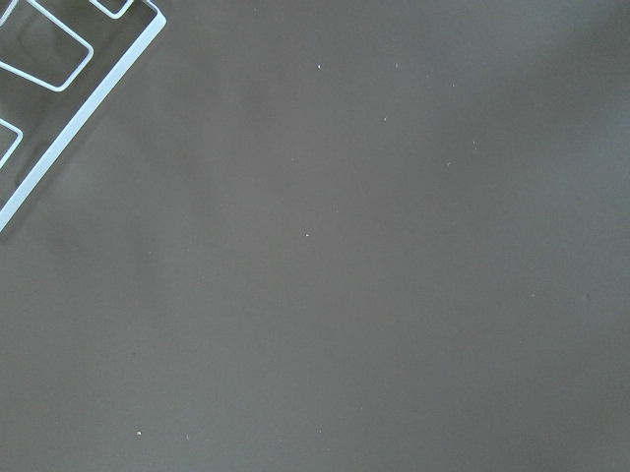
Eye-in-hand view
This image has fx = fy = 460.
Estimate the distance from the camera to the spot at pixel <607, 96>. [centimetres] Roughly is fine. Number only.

35

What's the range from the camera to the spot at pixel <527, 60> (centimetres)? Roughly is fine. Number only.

35

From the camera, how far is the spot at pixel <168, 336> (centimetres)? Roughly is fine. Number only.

36

